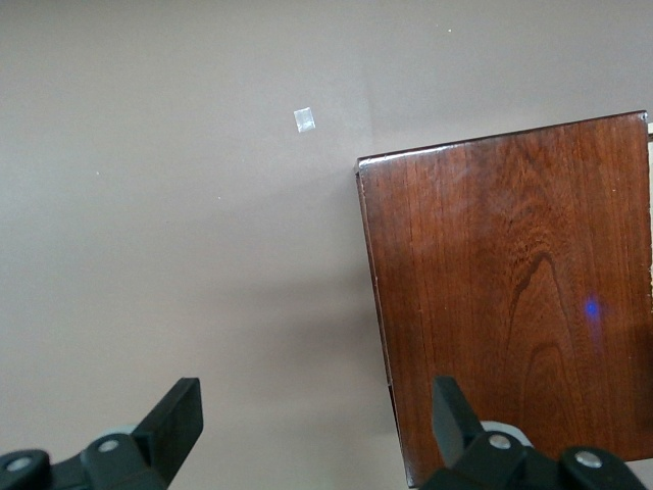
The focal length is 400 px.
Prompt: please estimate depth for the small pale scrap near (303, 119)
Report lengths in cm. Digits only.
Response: 56

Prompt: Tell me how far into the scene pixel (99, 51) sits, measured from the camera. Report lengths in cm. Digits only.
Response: 55

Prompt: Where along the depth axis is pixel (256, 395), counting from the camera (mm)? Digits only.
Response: 626

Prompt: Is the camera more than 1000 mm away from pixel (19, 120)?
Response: No

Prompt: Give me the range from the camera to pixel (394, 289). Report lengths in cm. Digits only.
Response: 38

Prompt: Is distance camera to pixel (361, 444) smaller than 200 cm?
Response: Yes

